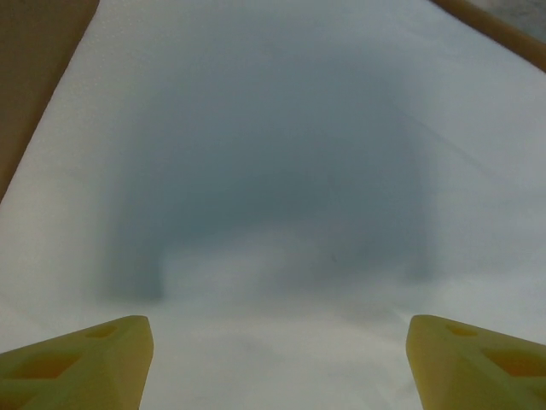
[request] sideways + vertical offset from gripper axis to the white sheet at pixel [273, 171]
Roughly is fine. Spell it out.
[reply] left zero centimetres / up four centimetres
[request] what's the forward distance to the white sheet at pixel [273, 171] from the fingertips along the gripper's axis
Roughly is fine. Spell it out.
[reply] three centimetres
